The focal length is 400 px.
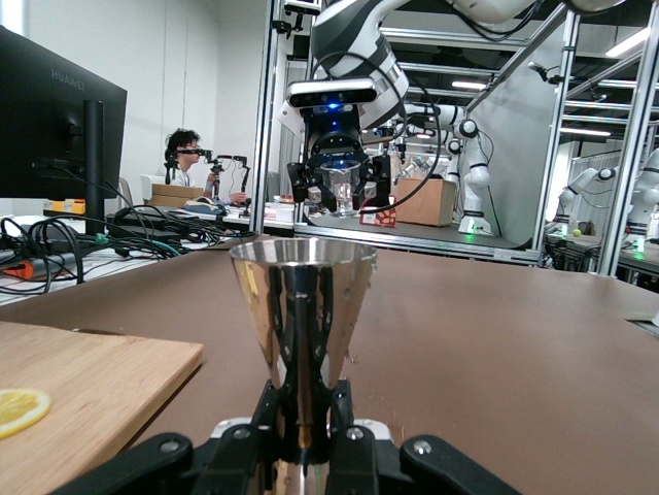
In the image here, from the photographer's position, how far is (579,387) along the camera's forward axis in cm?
43.2

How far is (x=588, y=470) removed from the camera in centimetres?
29.0

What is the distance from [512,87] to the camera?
2.697 meters

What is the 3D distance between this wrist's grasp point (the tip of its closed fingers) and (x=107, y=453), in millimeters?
163

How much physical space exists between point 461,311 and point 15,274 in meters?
0.725

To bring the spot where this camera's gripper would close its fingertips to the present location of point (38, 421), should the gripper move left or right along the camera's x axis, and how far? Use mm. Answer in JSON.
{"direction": "left", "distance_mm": 179}

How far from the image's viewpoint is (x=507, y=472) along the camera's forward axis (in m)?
0.278

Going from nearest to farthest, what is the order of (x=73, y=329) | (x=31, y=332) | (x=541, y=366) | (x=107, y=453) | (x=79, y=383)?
1. (x=107, y=453)
2. (x=79, y=383)
3. (x=31, y=332)
4. (x=73, y=329)
5. (x=541, y=366)

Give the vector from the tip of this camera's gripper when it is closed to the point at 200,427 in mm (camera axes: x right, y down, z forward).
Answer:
(-88, 68, 130)

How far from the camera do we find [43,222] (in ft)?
2.201

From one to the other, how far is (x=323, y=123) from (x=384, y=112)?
90mm

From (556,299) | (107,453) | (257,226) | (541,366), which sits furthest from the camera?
(257,226)

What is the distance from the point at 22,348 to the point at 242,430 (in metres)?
0.343

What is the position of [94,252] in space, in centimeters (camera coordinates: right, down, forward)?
(-53.1, 0.0, 88.0)

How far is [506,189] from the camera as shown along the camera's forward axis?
8.295 feet

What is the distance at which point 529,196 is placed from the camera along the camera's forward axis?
2.097 meters

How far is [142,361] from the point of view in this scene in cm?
35.0

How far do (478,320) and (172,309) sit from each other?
1.540 feet

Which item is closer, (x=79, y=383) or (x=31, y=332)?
(x=79, y=383)

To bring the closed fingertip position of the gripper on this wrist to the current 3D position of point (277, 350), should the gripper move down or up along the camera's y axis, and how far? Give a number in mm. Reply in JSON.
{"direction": "up", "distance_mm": 35}

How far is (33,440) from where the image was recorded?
237 mm

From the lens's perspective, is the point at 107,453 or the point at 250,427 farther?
the point at 107,453

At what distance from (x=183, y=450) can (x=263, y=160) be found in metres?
1.354

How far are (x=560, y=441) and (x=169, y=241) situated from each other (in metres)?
0.951

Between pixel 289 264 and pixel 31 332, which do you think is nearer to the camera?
pixel 289 264

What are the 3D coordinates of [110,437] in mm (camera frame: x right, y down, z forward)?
(-139, 116, 247)

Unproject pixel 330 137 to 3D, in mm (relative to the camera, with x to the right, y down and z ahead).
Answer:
(-4, -144, 503)
